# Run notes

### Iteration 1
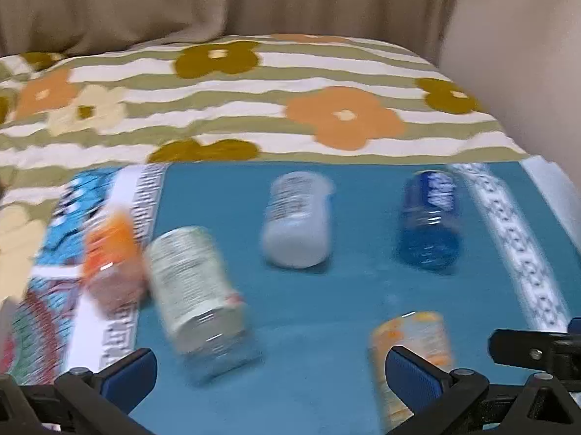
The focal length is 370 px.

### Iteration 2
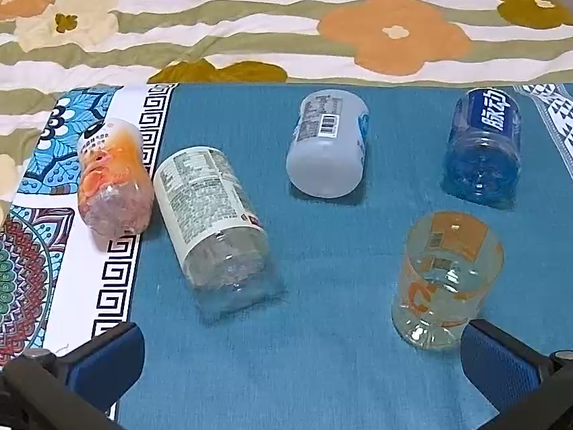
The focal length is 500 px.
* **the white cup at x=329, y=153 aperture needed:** 5.6 cm
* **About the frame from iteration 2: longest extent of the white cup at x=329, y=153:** 9.0 cm
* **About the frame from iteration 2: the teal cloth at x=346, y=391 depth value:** 30.6 cm
